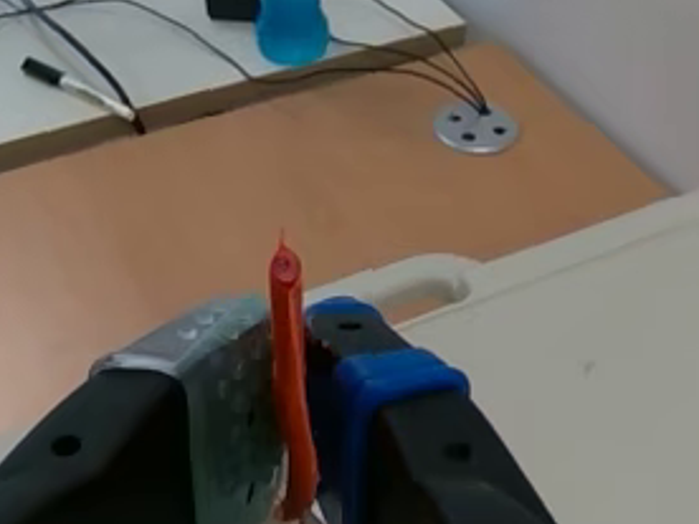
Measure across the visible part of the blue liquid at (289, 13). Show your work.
Physical size ≈ 5.8 cm
Endpoints: (259, 13), (322, 13)
Size in pixels = 322 - 259 = 63 px
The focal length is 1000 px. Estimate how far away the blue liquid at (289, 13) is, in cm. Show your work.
Distance = focal length · physical size / size in pixels = 1000 · 5.8 / 63 = 92.1 cm
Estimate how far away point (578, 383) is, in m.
0.40
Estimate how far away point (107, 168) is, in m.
0.82
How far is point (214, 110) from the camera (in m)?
0.90
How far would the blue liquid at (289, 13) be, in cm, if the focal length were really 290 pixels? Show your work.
Distance = focal length · physical size / size in pixels = 290 · 5.8 / 63 = 26.7 cm
